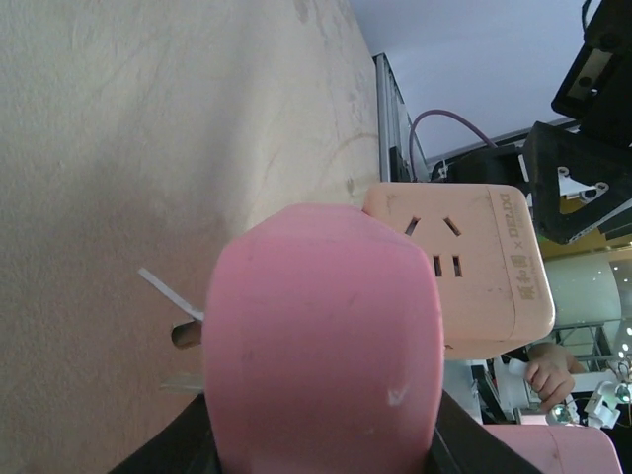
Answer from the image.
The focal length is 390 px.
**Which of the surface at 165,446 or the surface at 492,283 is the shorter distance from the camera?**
The surface at 165,446.

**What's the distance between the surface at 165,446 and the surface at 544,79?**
About 33.6 inches.

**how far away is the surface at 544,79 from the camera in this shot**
About 28.0 inches.

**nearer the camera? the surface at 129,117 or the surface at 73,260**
The surface at 73,260.

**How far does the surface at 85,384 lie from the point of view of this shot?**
About 4.2 inches.

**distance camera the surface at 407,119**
About 29.9 inches.

